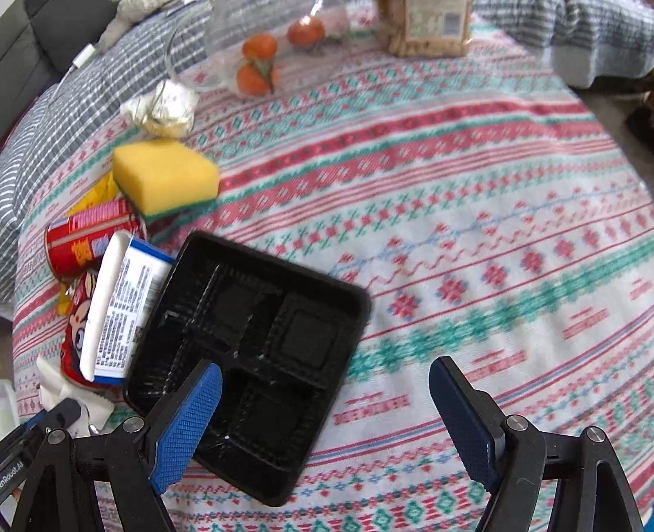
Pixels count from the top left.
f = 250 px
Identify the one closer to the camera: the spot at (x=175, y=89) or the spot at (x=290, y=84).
The spot at (x=175, y=89)
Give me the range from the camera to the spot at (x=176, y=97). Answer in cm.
17 cm
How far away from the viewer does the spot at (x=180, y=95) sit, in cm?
17 cm
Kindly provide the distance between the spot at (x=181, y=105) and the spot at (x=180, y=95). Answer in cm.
1 cm
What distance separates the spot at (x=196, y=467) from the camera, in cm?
16 cm
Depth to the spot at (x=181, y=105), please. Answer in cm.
18 cm
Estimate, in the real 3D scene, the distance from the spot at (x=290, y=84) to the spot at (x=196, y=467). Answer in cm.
33 cm
